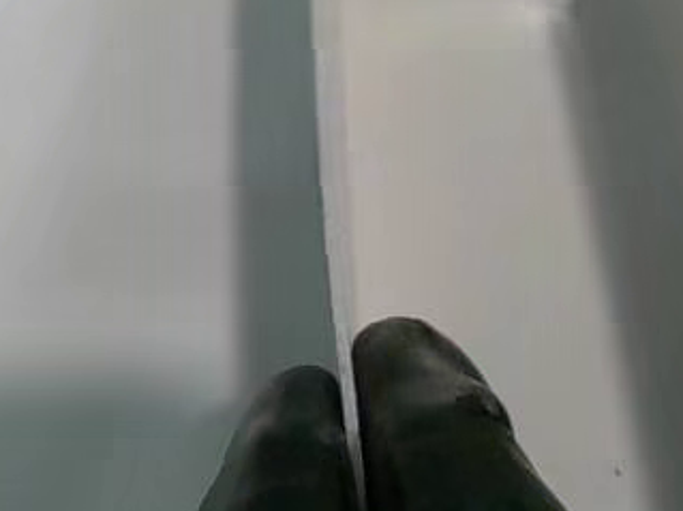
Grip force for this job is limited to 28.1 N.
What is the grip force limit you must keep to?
28.1 N
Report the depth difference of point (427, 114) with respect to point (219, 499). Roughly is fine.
Approximately 7 cm.
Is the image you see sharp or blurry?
The image is rather blurry, with soft edges and little fine detail.
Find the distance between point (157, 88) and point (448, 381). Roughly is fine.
Around 9 cm, point to point.
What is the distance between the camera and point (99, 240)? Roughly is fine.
Maybe 14 cm.
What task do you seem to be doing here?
It isn't clear, but your two fingers are on either side of a thin pale edge, as if gripping it or about to.
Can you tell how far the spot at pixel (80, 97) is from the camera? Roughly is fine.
It's about 15 cm away.
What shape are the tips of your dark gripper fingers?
The fingertips are rounded.
